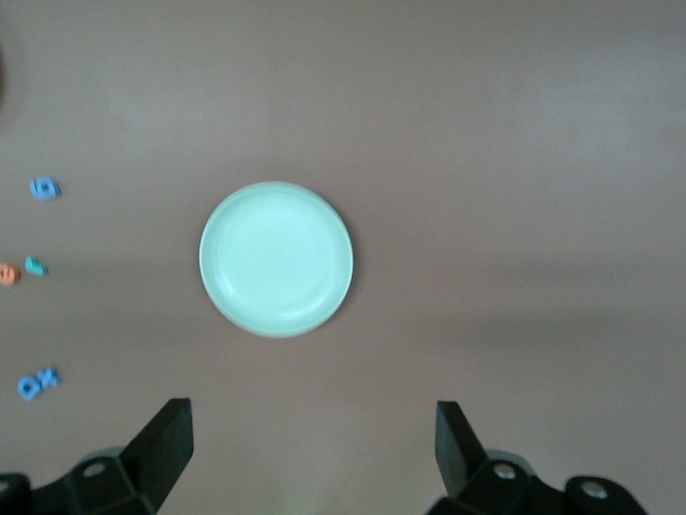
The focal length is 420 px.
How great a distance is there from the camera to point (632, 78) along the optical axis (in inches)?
19.41

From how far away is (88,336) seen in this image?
595mm

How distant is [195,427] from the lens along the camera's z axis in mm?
618

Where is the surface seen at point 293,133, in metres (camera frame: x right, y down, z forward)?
(-0.067, -0.159, 0.524)

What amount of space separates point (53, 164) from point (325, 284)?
0.395 m

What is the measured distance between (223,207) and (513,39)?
0.407 meters

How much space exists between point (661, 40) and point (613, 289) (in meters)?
0.303

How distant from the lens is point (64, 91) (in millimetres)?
525

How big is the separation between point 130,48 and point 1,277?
362mm

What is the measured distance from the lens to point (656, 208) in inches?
20.58

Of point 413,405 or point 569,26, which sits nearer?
point 569,26

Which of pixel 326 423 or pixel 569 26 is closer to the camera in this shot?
pixel 569 26

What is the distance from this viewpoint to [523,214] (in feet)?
1.744

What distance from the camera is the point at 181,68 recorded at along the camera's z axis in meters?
0.513

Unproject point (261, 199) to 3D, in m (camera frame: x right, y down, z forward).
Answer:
(-0.109, -0.077, 0.532)

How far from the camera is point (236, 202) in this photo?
527 mm

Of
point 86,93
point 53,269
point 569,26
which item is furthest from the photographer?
point 53,269

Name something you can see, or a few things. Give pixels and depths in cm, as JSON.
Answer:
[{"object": "green plate", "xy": [276, 259], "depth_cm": 55.2}]
